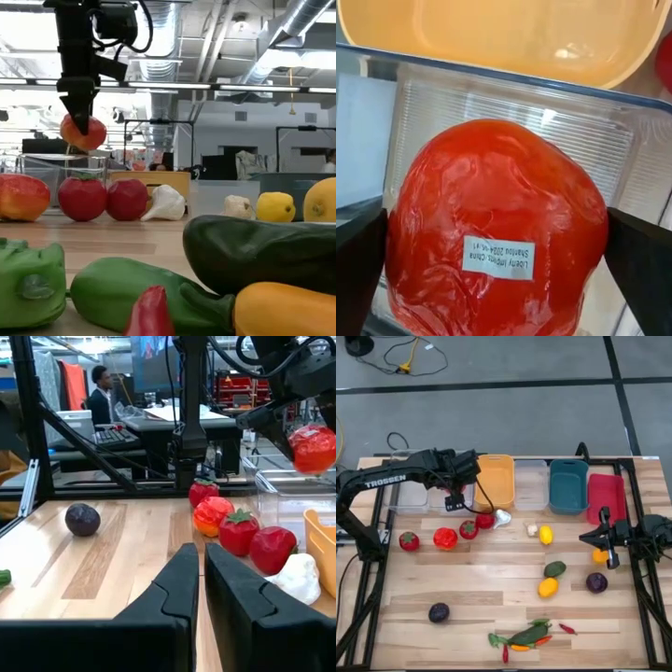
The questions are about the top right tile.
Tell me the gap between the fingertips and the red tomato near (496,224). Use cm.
approximately 2.8 centimetres

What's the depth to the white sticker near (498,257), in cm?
approximately 8.1 centimetres

